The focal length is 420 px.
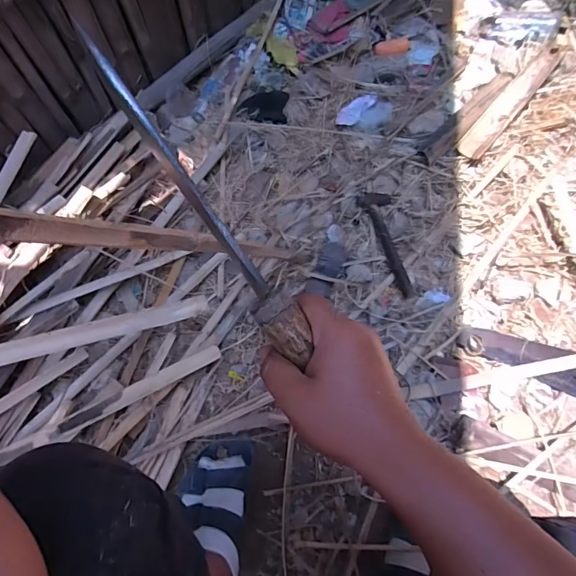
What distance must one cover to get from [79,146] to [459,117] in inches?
30.94

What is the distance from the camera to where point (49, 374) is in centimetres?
69.2

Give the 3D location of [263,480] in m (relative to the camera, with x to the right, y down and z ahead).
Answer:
(-0.042, 0.322, 0.699)

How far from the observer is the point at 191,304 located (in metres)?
0.636

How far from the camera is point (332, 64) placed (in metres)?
0.996

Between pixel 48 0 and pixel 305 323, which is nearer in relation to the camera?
pixel 305 323

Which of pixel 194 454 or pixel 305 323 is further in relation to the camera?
pixel 194 454

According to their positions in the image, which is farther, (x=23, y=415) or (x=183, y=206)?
(x=183, y=206)

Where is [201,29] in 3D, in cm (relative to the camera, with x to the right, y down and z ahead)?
(-20.5, -61.1, 98.6)

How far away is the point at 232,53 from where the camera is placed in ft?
3.381

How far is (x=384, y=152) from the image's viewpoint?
894 mm

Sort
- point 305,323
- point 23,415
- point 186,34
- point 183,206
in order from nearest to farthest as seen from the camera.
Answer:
point 305,323
point 23,415
point 183,206
point 186,34

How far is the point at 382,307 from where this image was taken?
0.782 meters

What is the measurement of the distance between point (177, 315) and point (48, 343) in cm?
20.2

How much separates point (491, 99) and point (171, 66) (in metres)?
0.725

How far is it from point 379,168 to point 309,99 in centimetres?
24.9

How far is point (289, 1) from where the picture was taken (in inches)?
41.95

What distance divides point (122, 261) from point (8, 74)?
1.177 feet

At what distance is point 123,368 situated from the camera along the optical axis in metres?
0.736

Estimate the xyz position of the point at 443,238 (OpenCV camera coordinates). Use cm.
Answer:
(30.5, -9.7, 82.5)

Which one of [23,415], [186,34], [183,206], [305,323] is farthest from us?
[186,34]

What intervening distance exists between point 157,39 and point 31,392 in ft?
2.458

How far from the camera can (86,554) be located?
299mm
